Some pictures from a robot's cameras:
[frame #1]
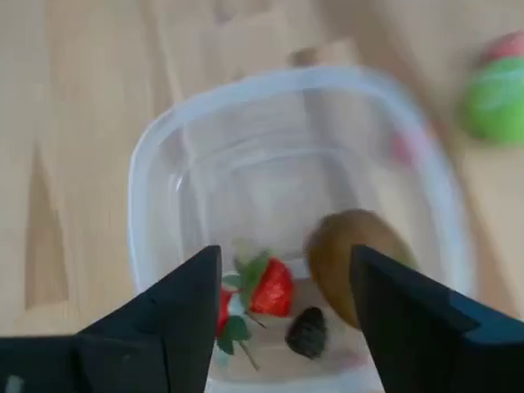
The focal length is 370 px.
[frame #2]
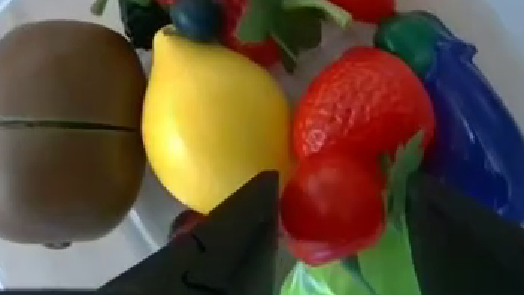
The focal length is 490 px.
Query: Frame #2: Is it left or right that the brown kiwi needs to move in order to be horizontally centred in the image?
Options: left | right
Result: right
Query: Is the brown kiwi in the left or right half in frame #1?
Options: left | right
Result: right
